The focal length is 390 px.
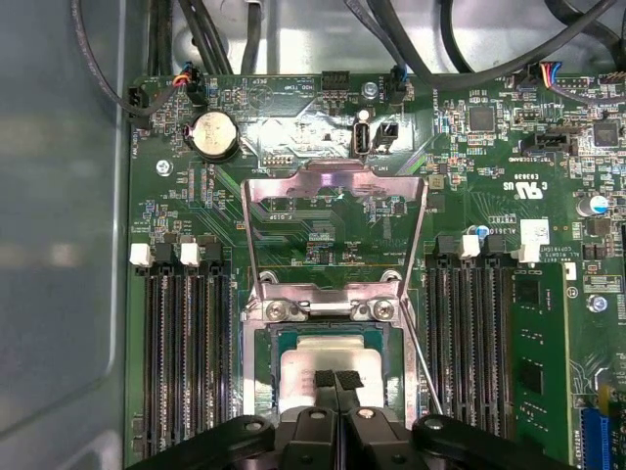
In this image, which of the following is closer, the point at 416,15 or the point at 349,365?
the point at 349,365

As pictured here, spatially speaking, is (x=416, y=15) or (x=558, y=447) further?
(x=416, y=15)

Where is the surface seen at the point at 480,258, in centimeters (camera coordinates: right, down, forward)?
(7.3, 0.8, 16.6)

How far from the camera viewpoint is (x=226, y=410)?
0.550 feet

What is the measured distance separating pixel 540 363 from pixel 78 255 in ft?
0.589

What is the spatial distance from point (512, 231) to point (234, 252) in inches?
4.96

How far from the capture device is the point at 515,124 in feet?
0.587

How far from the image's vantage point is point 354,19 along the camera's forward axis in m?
0.196

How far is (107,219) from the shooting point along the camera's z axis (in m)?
0.163

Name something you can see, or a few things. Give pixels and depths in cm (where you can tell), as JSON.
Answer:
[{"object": "cpu cover", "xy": [337, 177]}, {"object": "thin wire locking lever", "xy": [424, 365]}, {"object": "coin battery", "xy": [214, 133], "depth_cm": 17.2}]

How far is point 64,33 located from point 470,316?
7.57 inches

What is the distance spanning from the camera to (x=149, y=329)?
169 millimetres

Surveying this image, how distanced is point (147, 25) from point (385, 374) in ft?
0.673

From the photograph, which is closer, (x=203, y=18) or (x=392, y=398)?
(x=392, y=398)

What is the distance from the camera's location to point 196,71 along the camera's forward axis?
165 mm

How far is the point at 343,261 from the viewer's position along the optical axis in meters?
0.174

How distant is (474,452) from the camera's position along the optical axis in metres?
0.087

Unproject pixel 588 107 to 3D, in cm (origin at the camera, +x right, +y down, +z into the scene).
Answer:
(13.0, -6.2, 18.0)
